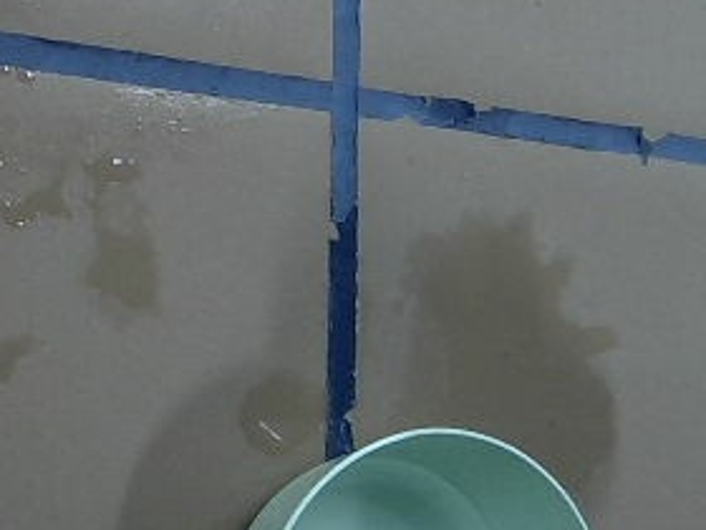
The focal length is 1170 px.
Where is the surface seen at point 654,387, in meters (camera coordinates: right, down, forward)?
(0.106, 0.043, 0.437)

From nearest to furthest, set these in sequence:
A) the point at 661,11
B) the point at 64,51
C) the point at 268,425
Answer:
the point at 64,51 < the point at 268,425 < the point at 661,11

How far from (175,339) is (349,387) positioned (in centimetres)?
6.1

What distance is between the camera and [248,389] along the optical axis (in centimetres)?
35.6

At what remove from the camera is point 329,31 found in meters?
0.383

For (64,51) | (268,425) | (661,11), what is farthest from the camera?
(661,11)

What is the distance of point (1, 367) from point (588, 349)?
20.8cm

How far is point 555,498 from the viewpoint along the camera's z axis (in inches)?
14.11

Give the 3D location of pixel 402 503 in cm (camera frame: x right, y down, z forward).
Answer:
(1.5, 7.3, 36.7)

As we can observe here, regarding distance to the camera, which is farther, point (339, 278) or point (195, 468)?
point (339, 278)

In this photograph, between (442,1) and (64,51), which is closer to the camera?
(64,51)

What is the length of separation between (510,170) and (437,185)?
0.031 metres

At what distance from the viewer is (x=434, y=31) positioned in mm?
404

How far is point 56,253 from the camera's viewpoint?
32.9 centimetres

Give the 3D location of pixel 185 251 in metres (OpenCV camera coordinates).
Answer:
(-0.050, -0.004, 0.350)

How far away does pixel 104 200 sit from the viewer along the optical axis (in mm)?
338

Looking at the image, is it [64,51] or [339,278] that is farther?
[339,278]

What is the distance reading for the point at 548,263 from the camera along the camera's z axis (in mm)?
419

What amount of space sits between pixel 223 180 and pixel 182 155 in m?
0.015

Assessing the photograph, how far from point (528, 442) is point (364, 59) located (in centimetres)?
14.0

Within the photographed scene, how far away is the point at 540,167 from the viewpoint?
1.382 ft

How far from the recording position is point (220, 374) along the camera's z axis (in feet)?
1.156

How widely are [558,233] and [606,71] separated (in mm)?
65
